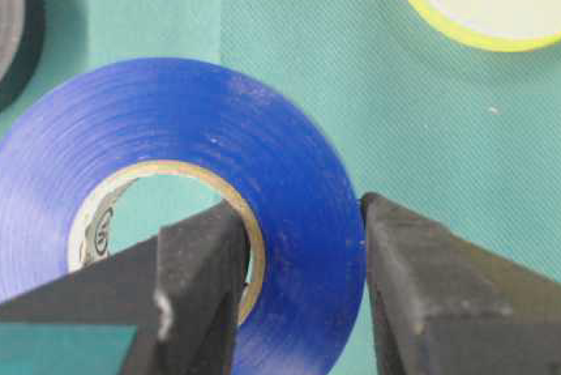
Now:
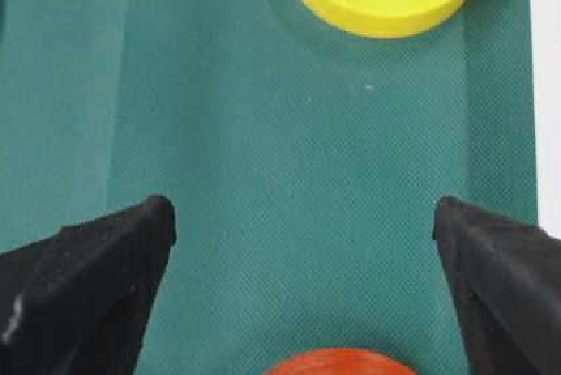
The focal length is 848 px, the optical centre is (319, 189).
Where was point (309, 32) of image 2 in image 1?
[425, 46]
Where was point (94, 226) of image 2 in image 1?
on the gripper
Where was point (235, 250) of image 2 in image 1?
hidden
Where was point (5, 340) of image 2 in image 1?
on the gripper
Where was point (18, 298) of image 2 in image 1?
on the gripper
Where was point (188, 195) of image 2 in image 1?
hidden
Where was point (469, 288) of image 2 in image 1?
on the gripper
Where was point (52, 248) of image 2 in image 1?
on the gripper
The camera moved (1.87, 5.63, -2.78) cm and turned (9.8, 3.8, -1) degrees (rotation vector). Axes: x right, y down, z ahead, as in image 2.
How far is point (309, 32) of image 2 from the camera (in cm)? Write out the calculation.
Match in image 1: (425, 46)
Lens distortion: small
Without the rotation = (425, 46) rotated by (-9.8, -3.8, 1) degrees = (368, 194)
Shift in y = 194 - 32 = 162 px
Pixels from centre = 194 - 189 = 5 px
Depth = (focal length * move down - pixels from centre * move ahead) / shift = (848 * 5.63 - 5 * (-2.78)) / 162 = (4774.24 - (-13.9)) / 162 = 4788.14 / 162 = 29.6 cm
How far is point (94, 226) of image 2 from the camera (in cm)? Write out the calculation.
Match in image 1: it moves with the camera, so can't triangulate
Depth by eye ≈ 13.0 cm
